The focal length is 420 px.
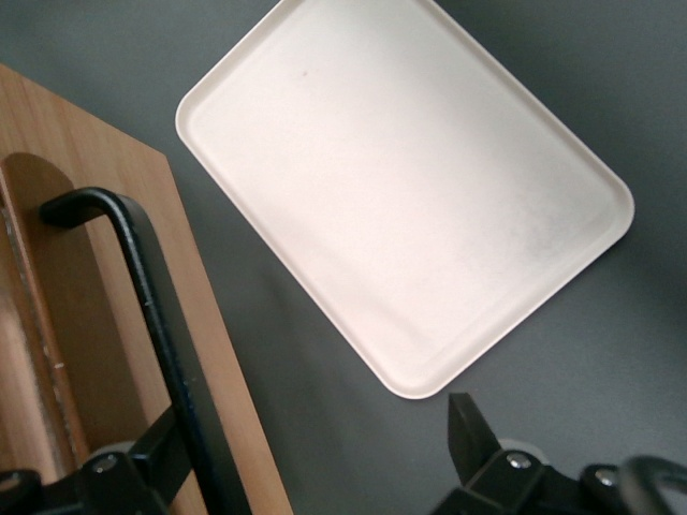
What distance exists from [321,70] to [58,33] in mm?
311

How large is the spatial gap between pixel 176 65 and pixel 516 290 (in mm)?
413

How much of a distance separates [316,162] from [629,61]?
29.5cm

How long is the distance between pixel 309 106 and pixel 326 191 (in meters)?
0.088

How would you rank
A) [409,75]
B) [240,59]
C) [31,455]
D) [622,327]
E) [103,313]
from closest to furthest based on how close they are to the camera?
[31,455]
[103,313]
[622,327]
[409,75]
[240,59]

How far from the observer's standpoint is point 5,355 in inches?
4.89

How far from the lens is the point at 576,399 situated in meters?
0.357

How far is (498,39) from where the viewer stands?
38.3cm

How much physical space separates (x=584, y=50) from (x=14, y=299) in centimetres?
44.7

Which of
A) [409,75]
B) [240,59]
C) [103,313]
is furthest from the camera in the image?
[240,59]

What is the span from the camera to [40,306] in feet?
0.435

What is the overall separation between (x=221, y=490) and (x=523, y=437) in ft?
1.057

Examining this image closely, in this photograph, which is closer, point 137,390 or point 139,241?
point 139,241

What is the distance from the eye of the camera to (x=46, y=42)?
1.522 feet

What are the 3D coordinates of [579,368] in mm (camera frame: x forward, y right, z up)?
(358, 201, -97)

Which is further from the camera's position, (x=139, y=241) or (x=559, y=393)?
(x=559, y=393)

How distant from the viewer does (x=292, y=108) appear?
413 millimetres

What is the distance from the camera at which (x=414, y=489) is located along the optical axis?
37.6 centimetres

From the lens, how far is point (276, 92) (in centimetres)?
41.7

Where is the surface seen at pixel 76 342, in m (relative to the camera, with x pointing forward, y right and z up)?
(0.141, -0.093, -0.029)

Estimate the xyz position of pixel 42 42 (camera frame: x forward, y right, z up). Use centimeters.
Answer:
(46.5, -34.6, 24.5)

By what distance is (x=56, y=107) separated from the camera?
18.9 cm

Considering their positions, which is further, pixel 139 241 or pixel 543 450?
pixel 543 450
